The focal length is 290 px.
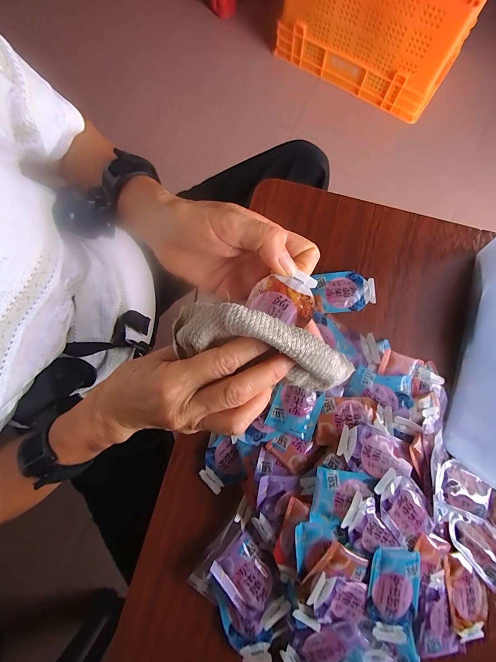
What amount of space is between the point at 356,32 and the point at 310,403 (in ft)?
3.652

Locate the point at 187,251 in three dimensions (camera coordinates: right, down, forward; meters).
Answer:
(-0.045, -0.060, 0.213)

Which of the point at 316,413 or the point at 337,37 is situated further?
the point at 337,37

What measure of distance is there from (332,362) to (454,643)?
319 mm

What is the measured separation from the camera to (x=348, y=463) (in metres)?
0.285

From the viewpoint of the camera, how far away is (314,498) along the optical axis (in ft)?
0.909

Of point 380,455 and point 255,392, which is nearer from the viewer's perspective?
point 255,392

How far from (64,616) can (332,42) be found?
69.20 inches

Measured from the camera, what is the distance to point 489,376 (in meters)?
0.301

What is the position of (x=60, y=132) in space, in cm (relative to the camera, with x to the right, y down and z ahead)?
(-16.7, -17.8, 25.1)

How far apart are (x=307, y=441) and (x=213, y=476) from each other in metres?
0.107

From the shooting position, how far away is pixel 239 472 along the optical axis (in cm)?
31.3

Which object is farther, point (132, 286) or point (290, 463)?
point (132, 286)

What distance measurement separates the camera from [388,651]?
0.950ft

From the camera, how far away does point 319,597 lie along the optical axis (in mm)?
272

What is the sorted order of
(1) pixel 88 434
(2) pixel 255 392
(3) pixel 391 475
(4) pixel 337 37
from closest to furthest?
(2) pixel 255 392, (1) pixel 88 434, (3) pixel 391 475, (4) pixel 337 37

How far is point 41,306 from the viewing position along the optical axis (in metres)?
0.227

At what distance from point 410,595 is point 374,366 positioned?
0.205 m

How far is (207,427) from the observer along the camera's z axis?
20.8 centimetres

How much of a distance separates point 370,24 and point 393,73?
14.5 cm

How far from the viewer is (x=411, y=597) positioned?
27.6 cm

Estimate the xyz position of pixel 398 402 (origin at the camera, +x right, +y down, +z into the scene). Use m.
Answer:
(0.158, 0.074, 0.307)

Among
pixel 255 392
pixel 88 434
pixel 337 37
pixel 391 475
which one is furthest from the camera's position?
pixel 337 37
